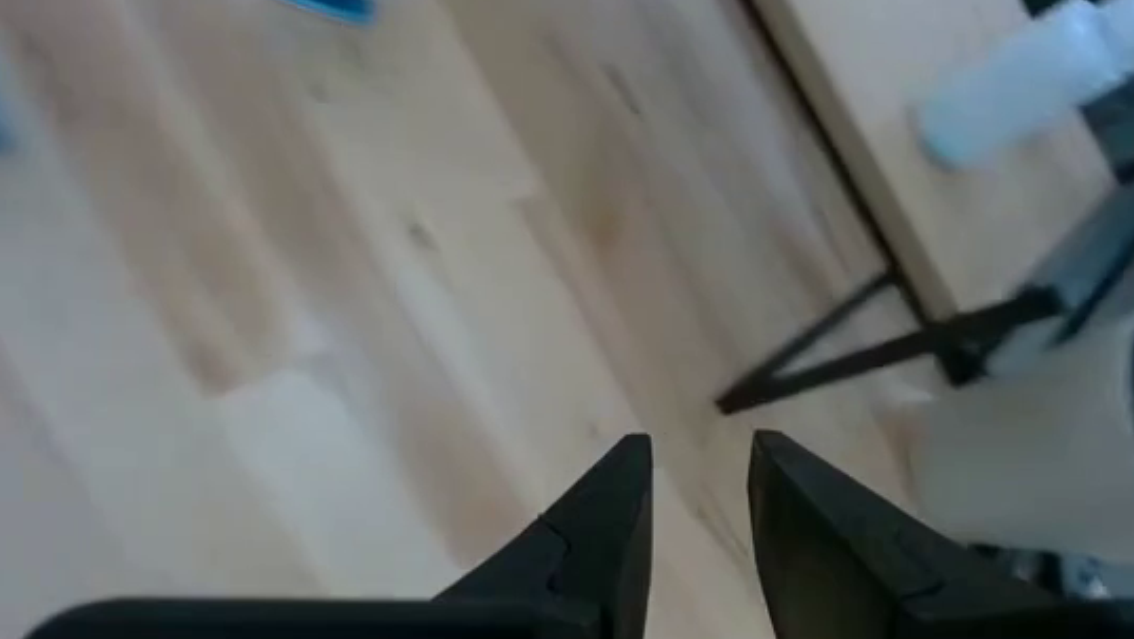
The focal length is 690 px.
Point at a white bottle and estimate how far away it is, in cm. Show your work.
Location: (1086, 45)
Edge pixels: (1023, 32), (1068, 113)
Size in the image = sqrt((1068 - 1023)**2 + (113 - 32)**2) = 93 px
Physical size ~ 3.3 cm
Distance = focal length * physical size / size in the image = 690 * 3.3 / 93 = 24.5 cm
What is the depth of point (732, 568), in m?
0.341
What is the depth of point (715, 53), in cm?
43.8
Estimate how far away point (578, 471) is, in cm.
31.0
